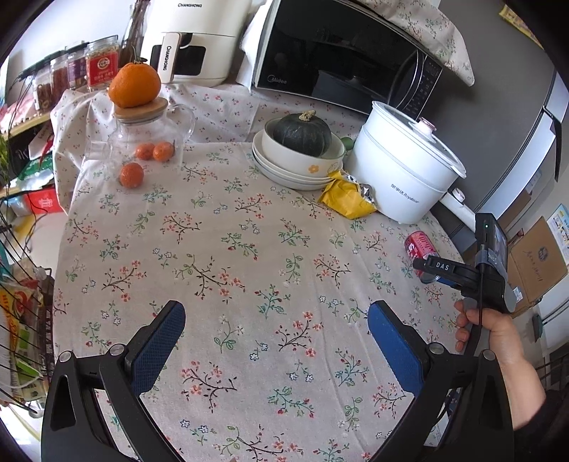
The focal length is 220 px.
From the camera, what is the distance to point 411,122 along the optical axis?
0.368m

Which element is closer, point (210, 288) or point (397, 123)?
point (210, 288)

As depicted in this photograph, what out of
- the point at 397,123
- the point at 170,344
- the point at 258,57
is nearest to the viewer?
the point at 170,344

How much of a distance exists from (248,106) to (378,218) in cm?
36.8

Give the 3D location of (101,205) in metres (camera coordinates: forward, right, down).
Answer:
(0.254, -0.274, -0.053)

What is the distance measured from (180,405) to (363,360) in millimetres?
215

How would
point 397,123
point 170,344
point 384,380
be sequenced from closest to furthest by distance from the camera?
point 170,344 → point 384,380 → point 397,123

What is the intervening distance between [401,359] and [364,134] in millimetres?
409

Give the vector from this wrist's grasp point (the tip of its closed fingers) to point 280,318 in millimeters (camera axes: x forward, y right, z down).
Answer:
(109, 3, 56)

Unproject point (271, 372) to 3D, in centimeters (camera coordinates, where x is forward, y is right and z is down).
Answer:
(19.8, -0.8, 14.0)

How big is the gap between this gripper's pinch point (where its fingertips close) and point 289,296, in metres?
0.134

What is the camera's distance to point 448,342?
0.263m

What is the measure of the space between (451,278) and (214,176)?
1.323ft

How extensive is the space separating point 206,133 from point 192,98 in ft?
0.304

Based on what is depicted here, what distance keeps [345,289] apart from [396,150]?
0.812 ft

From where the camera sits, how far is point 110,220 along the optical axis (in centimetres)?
24.6

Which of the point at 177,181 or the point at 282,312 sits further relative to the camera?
the point at 177,181

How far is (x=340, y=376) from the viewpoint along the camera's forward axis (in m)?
0.210

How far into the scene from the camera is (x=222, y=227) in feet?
0.970

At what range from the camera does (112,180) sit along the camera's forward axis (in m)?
0.284

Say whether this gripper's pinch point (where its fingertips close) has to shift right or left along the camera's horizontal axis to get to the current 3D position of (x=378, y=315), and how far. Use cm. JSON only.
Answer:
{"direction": "right", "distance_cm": 5.1}

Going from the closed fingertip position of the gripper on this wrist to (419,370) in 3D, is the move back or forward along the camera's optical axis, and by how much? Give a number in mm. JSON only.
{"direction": "back", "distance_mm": 74}

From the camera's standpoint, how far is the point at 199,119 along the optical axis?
1.361ft

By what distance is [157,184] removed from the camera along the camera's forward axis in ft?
1.017

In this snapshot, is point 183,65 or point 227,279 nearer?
point 227,279

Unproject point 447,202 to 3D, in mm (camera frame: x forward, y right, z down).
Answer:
(388, 390, -86)

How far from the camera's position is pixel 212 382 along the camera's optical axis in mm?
177
